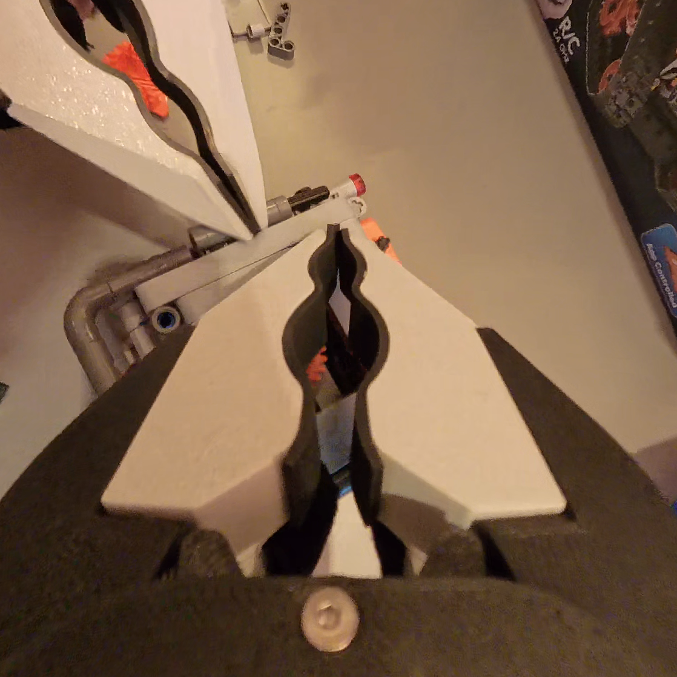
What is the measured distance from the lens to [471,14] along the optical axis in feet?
0.96

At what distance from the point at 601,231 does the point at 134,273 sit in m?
0.27

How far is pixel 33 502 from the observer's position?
0.07m

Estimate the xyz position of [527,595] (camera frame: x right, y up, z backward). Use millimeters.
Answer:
(20, -26, -55)

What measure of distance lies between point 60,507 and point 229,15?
0.28 m

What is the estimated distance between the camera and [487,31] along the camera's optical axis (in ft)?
0.96

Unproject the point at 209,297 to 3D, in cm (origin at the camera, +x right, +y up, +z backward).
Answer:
(-3.7, 1.3, -14.0)

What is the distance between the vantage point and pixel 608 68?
26.8cm

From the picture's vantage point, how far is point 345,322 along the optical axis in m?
0.15

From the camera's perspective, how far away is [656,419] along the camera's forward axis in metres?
0.29

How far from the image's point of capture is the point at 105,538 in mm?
63

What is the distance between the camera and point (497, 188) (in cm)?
28.3

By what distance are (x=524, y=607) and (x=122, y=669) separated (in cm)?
4.0

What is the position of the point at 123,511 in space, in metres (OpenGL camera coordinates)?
(-0.028, -0.022, -0.066)

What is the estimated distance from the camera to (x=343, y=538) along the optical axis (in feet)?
0.81
